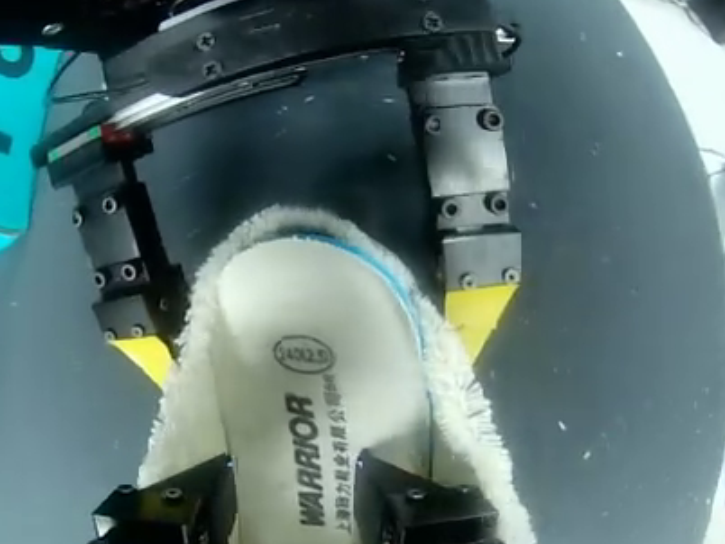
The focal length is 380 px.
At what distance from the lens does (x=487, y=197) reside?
3.67 inches

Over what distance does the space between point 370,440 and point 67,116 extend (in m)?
0.261

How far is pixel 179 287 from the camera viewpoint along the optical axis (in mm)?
111

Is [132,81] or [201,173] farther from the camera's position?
[201,173]

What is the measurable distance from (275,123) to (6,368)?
0.220 m

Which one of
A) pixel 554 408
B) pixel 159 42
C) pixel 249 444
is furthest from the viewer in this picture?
pixel 554 408

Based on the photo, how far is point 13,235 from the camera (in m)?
0.162

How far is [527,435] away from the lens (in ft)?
0.431

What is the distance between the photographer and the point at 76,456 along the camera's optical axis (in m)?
0.142

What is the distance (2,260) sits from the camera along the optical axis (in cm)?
16.8

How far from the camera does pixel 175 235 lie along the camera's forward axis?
157 mm

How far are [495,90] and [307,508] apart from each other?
0.184 meters

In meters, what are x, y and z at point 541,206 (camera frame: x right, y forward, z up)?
(0.077, 0.148, 0.029)

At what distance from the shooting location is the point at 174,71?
0.074 meters

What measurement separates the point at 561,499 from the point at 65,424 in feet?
0.806

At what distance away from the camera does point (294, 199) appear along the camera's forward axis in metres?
0.155

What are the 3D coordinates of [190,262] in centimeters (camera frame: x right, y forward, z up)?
(-7.4, 15.4, 0.5)

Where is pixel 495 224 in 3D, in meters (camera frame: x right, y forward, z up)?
(0.035, 0.095, 0.013)

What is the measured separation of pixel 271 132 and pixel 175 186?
52mm

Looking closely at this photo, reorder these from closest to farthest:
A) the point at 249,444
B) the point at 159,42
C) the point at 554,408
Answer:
1. the point at 159,42
2. the point at 249,444
3. the point at 554,408

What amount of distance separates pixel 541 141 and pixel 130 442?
0.236 m

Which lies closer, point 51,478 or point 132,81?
point 132,81
